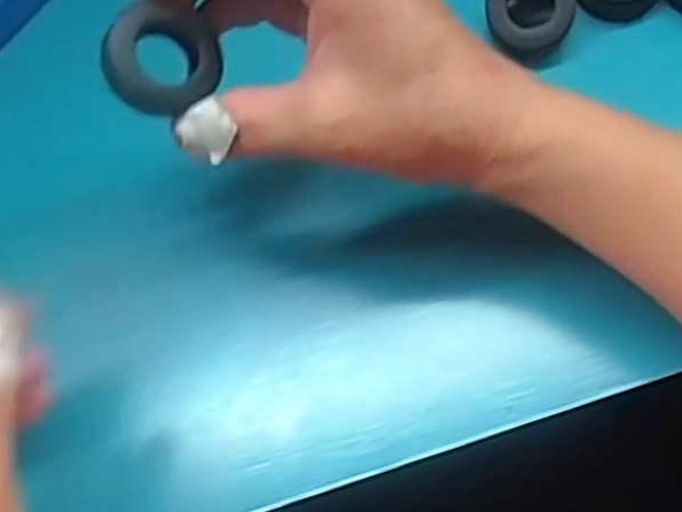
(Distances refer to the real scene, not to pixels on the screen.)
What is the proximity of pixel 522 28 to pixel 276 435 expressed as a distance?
0.650 ft

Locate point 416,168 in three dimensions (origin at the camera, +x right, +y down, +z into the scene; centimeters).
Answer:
(2.6, -2.9, 29.5)

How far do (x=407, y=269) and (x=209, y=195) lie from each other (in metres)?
0.094

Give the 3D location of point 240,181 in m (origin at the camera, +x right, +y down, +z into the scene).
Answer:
(-0.042, -0.032, 0.396)

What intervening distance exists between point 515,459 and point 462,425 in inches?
9.33

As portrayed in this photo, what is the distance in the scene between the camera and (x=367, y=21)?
28.2 cm

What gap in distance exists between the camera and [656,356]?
1.055 feet

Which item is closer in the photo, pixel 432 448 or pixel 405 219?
pixel 432 448

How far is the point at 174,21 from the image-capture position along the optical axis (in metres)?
0.311

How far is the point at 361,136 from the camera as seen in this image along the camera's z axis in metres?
0.290

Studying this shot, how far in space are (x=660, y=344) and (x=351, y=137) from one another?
0.137 m

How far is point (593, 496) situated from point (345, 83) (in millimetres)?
341

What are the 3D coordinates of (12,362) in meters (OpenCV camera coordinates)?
(-0.094, 0.031, 0.273)

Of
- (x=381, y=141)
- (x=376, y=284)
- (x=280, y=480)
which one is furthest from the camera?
(x=376, y=284)

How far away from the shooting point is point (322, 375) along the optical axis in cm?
34.8

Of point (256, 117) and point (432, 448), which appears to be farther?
point (432, 448)

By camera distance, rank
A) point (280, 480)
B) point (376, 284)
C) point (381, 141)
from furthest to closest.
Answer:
point (376, 284)
point (280, 480)
point (381, 141)

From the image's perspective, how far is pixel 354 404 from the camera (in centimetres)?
34.0

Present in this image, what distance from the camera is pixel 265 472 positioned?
0.330m

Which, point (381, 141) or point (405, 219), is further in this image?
point (405, 219)

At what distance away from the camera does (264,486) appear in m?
0.327

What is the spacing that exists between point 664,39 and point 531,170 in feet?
0.487

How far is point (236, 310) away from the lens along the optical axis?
0.367 metres
